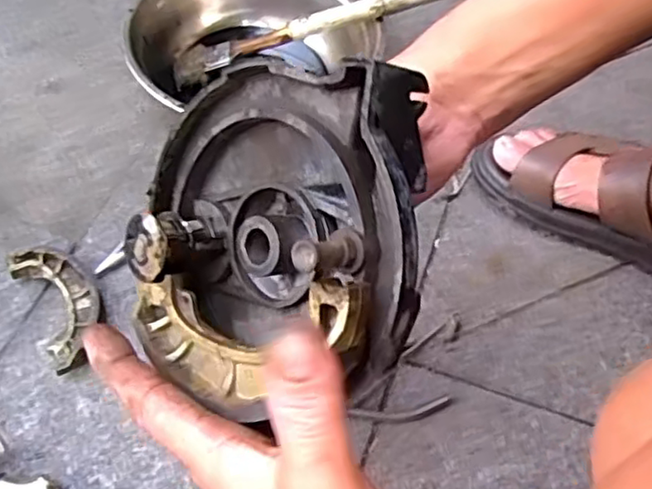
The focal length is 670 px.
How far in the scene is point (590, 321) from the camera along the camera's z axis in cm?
57.2

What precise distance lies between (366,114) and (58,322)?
400mm

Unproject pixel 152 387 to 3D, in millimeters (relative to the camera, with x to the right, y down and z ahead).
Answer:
(-69, 57, 262)

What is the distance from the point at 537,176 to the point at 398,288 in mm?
395

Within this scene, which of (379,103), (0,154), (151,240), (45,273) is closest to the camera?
(379,103)

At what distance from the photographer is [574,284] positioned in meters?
0.592

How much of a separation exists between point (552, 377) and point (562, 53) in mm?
303

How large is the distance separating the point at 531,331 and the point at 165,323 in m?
0.366

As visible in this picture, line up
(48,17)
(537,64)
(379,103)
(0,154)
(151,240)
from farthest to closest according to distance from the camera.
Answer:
1. (48,17)
2. (0,154)
3. (537,64)
4. (151,240)
5. (379,103)

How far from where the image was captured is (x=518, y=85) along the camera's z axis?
1.075ft

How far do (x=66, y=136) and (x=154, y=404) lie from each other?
1.542 feet

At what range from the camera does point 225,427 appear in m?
0.250

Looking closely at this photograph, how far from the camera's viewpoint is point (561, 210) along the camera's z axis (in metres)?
0.601

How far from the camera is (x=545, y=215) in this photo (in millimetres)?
607

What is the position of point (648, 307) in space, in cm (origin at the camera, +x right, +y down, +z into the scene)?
(27.0, 5.3, 57.6)

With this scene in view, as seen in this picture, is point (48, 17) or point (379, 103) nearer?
point (379, 103)

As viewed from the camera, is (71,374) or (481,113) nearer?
(481,113)

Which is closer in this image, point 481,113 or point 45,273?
point 481,113

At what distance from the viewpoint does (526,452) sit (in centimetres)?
51.3

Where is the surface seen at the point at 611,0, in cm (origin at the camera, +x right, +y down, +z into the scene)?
(13.3, -11.4, 32.0)

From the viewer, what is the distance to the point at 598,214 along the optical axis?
0.582 m

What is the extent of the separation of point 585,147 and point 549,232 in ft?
0.261

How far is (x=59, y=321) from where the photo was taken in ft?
1.796
